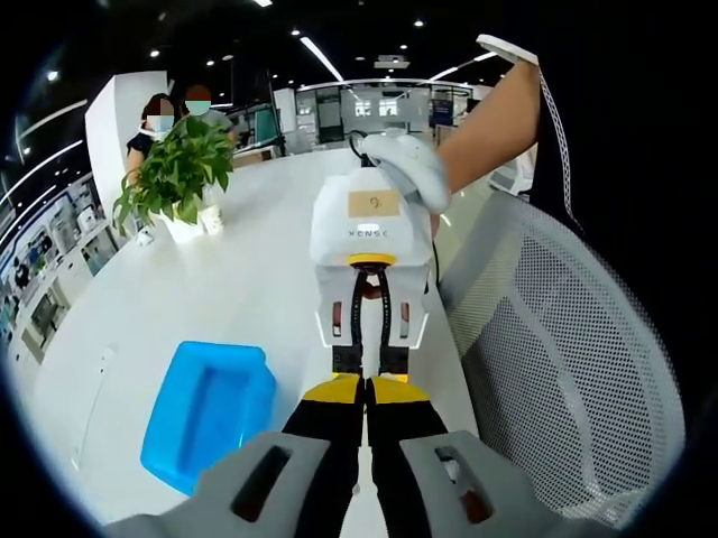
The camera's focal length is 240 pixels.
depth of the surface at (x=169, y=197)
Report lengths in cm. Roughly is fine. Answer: 41 cm
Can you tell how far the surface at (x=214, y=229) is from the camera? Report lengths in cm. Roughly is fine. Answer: 55 cm
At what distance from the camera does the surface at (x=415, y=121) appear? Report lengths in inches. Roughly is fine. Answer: 185 in
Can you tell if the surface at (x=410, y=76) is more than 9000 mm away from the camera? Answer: no
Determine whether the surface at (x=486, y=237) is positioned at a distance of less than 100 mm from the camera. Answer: no
